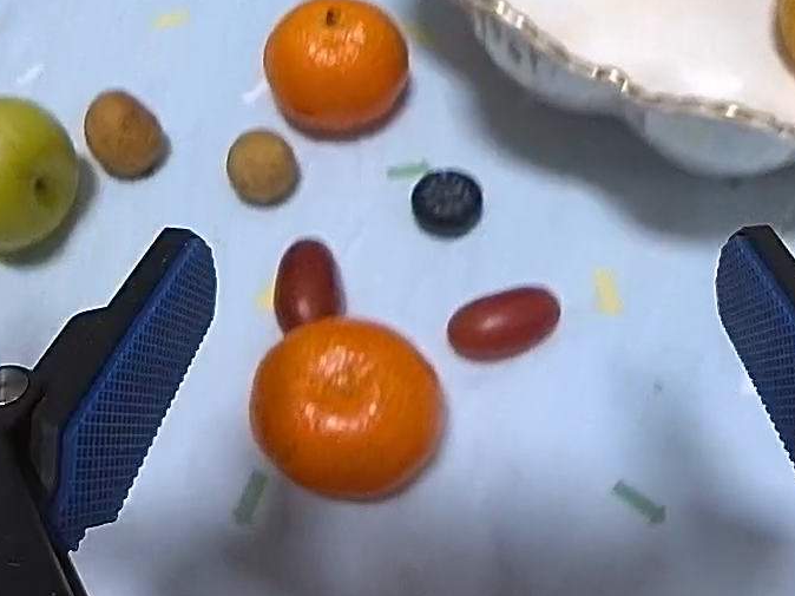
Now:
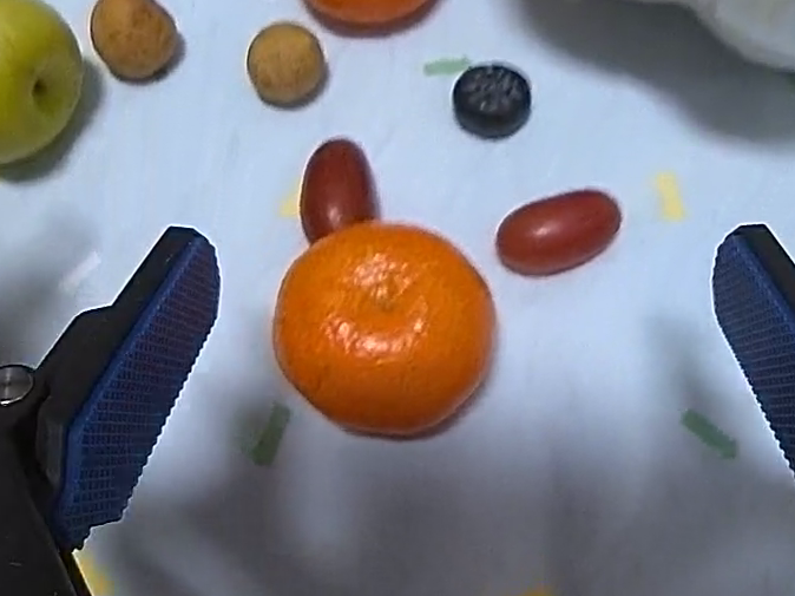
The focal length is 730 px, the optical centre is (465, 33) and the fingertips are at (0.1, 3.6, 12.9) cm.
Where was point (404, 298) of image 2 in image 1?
[361, 384]
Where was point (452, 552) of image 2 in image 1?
out of view
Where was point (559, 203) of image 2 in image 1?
[505, 298]
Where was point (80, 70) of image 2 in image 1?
[76, 169]
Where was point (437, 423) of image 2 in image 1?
[389, 490]
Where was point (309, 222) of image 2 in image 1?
[282, 314]
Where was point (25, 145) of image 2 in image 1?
[27, 235]
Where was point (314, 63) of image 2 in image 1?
[286, 167]
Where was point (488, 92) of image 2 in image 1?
[442, 197]
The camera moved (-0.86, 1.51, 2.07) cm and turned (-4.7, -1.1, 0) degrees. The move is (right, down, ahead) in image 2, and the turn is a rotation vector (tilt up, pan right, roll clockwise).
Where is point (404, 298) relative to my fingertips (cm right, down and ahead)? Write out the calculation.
Match in image 1: (361, 384)
Lens distortion: too large to triangulate
Depth: about 13.0 cm
Right of the camera: about -1.1 cm
Down from the camera: about 4.9 cm
Offset = (right, down, depth) - fingertips = (-1.1, 4.9, 13.0) - (0.1, 3.6, 12.9) = (-1.2, 1.3, 0.1) cm
Would the fingertips close on that exact spot? maybe
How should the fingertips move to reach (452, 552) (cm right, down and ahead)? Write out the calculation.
Match in image 1: out of view, so can't triangulate
Depth: about 12.3 cm
Right of the camera: about -0.3 cm
Down from the camera: about 10.7 cm
Offset = (right, down, depth) - fingertips = (-0.3, 10.7, 12.3) - (0.1, 3.6, 12.9) = (-0.4, 7.1, -0.6) cm
Would the fingertips close on that exact spot? no
